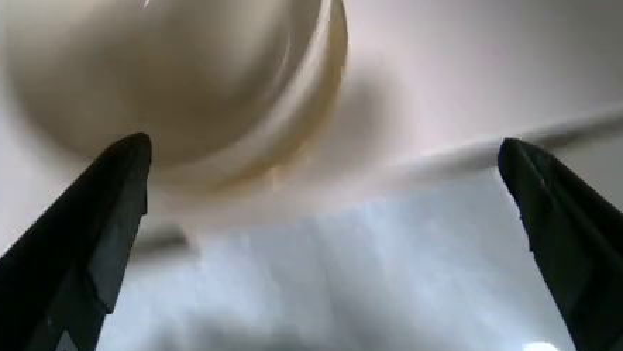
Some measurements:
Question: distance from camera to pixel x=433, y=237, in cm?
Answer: 61.7cm

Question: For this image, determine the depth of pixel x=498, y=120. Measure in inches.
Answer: 9.0in

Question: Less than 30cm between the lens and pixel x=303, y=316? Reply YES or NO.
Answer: NO

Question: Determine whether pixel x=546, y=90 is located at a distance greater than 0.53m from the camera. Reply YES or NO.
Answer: NO

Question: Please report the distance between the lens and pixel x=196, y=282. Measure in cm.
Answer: 67.5cm

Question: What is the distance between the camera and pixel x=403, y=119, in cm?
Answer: 23.7cm

